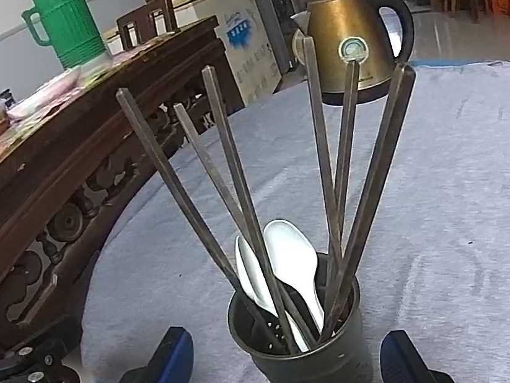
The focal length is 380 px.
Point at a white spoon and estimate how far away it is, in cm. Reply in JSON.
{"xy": [292, 254], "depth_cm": 22.9}
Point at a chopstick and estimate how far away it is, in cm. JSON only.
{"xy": [130, 108], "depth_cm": 17.3}
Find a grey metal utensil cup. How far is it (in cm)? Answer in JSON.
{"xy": [326, 380], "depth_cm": 20.8}
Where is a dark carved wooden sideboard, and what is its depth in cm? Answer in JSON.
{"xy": [17, 243], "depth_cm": 39.5}
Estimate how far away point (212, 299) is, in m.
0.372
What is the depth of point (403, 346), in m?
0.112
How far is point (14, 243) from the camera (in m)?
0.391
